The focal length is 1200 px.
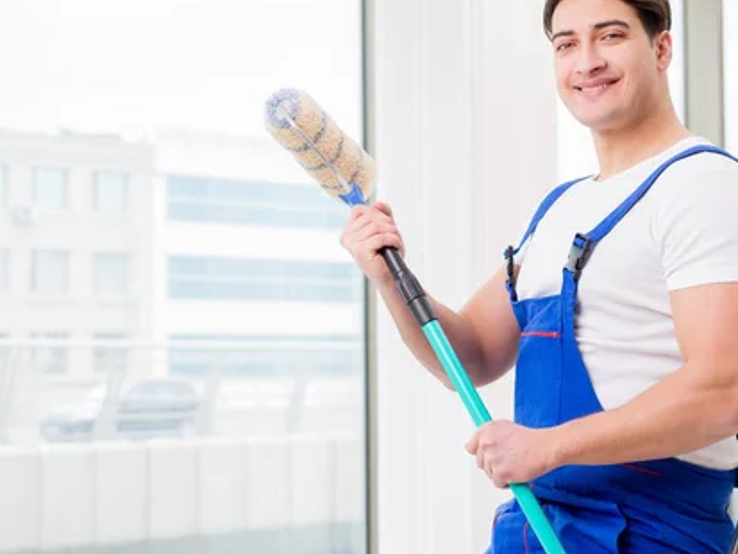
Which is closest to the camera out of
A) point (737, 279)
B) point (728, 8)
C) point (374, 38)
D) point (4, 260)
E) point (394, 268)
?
point (737, 279)

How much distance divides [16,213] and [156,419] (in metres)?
0.46

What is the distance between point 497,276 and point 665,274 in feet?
1.33

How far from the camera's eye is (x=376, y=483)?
2573 mm

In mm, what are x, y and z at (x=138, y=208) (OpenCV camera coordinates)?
(-438, -131, 2308)

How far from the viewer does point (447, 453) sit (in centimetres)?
237

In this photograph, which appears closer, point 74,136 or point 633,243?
point 633,243

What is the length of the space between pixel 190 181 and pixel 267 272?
9.6 inches

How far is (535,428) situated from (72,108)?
3.72 feet

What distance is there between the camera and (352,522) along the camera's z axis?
256cm

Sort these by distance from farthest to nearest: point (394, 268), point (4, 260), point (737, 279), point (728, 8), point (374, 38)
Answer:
1. point (728, 8)
2. point (374, 38)
3. point (4, 260)
4. point (394, 268)
5. point (737, 279)

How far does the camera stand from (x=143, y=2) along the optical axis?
2.33m

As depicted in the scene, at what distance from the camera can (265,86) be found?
2462mm

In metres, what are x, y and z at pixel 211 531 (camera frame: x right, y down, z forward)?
(-0.31, 0.50, 2.38)

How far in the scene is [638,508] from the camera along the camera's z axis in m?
1.50

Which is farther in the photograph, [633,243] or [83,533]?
[83,533]

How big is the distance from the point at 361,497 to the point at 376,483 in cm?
4

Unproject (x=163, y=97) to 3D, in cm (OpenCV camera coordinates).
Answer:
(-40, -35, 235)

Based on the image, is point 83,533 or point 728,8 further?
point 728,8

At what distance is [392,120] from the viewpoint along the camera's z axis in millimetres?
2512

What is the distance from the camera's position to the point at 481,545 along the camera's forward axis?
232 centimetres

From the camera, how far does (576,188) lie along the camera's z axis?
5.66 ft

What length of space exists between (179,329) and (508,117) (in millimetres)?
763
